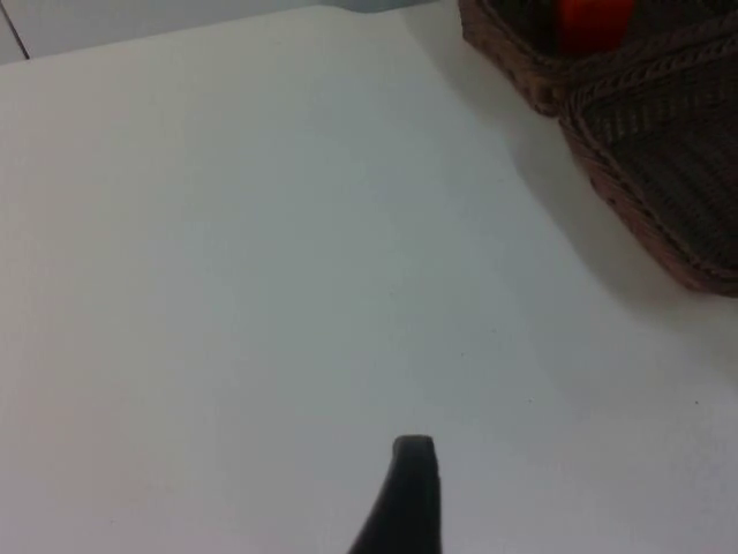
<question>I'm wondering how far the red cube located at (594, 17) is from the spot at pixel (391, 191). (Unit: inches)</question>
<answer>8.6 inches</answer>
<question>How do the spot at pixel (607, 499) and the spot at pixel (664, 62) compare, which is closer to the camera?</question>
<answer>The spot at pixel (607, 499)</answer>
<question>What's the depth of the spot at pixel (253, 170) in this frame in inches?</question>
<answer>22.2 inches</answer>
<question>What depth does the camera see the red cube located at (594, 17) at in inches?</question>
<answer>22.6 inches</answer>
